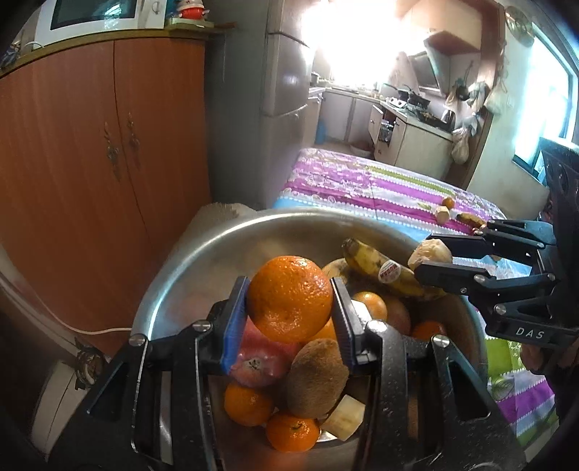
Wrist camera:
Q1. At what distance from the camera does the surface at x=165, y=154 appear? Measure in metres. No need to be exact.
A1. 0.61 metres.

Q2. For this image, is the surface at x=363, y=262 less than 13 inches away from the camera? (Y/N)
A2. Y.

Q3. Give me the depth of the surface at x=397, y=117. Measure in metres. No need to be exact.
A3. 1.63 metres.

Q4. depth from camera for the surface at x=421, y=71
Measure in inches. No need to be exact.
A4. 68 inches.

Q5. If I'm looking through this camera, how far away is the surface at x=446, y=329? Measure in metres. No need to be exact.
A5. 0.16 metres.

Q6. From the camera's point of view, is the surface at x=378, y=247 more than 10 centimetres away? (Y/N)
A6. Y.

